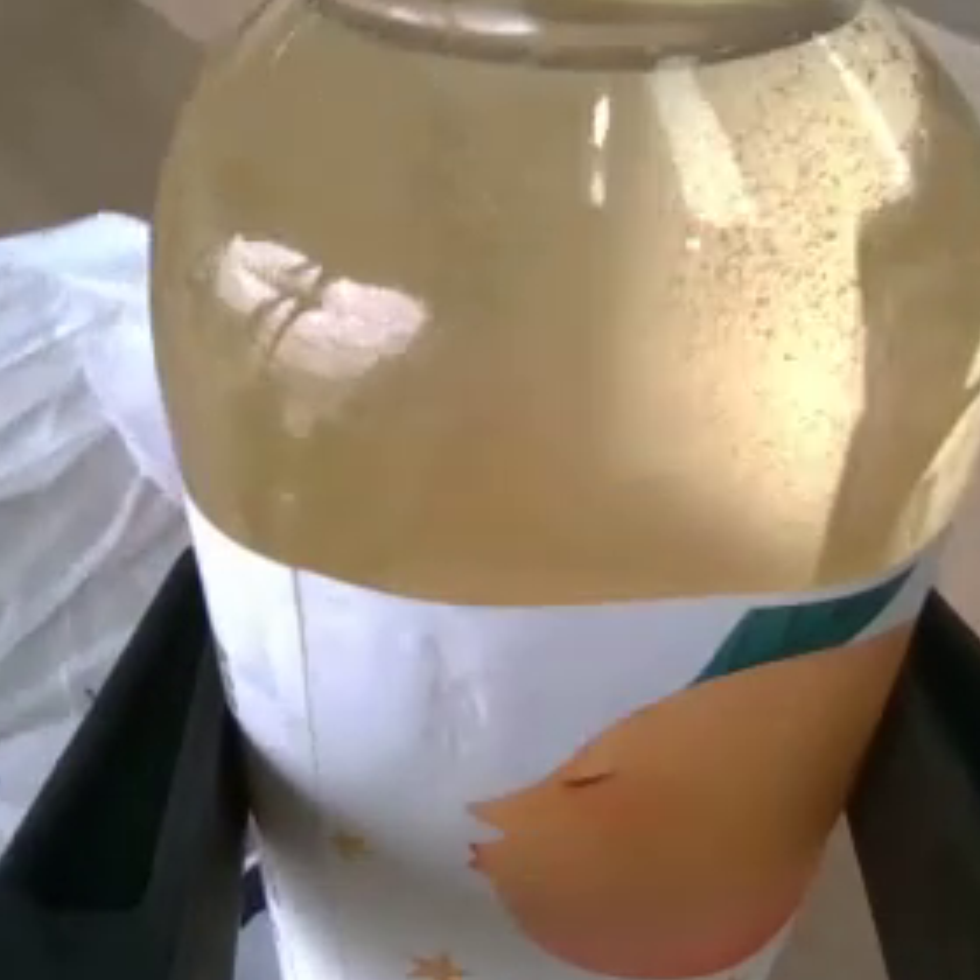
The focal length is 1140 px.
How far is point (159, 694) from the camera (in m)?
0.099
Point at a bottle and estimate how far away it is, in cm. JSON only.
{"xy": [586, 246], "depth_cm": 7.0}
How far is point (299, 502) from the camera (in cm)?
7.7
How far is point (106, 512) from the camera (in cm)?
45.9
